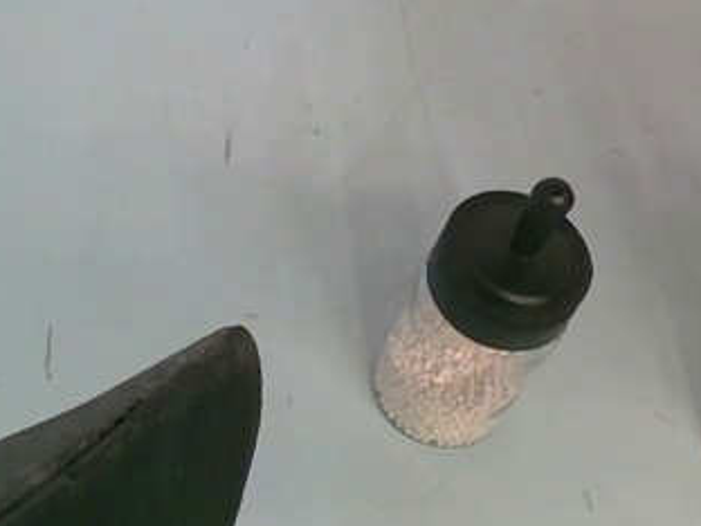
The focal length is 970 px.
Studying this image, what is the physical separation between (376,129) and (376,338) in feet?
0.44

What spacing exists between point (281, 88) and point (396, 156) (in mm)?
73

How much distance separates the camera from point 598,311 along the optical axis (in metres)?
0.50

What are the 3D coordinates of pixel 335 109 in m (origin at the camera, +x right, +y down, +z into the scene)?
(-0.006, -0.085, 0.544)

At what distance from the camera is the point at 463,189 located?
1.735ft

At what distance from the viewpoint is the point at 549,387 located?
1.529 ft

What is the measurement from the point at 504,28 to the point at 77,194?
291mm

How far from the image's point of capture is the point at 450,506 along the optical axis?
42.0 cm

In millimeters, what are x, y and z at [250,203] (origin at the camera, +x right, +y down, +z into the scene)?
(-46, -30, 493)

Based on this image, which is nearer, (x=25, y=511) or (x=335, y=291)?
(x=25, y=511)

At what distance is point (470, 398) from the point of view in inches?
15.99

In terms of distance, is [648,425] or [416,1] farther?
[416,1]

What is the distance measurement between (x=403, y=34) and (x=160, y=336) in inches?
10.00

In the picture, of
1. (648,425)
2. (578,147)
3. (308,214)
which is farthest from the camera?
(578,147)

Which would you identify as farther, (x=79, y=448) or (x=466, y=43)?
(x=466, y=43)

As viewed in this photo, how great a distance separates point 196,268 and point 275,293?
0.04m

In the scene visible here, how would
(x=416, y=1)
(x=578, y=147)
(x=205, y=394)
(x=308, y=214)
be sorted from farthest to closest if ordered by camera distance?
(x=416, y=1) > (x=578, y=147) > (x=308, y=214) > (x=205, y=394)

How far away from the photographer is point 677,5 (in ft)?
2.25

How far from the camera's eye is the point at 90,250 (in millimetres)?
460

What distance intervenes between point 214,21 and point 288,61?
4.7 centimetres

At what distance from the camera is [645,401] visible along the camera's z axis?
1.551 ft

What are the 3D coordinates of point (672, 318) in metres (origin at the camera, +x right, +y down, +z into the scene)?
(0.176, 0.031, 0.508)

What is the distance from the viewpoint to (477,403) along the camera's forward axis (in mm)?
408
